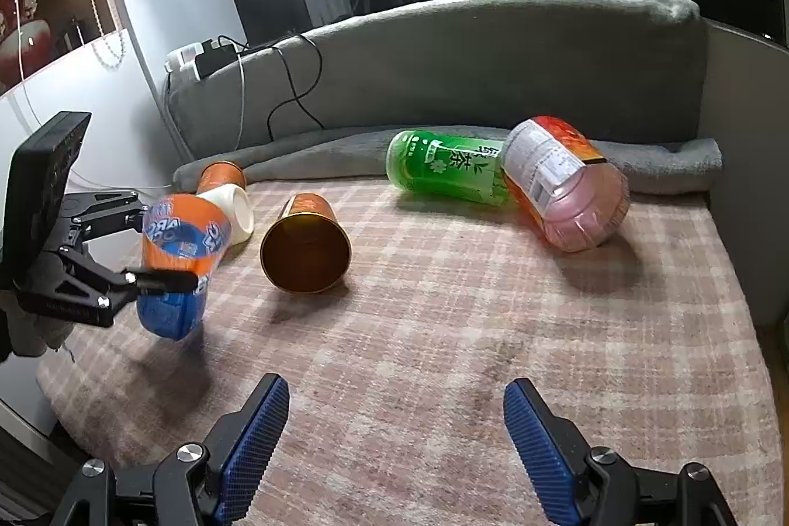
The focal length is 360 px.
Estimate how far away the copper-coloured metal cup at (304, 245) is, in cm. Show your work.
Actual size ≈ 7.2 cm
Opposite edges: (274, 223), (344, 274)
Apparent size = √((344 − 274)² + (274 − 223)²) = 87 px
Distance from the camera = focal length × actual size / apparent size = 360 × 7.2 / 87 = 29.8 cm
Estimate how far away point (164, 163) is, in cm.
60.4
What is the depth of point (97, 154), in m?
0.46
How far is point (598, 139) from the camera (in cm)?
33.4
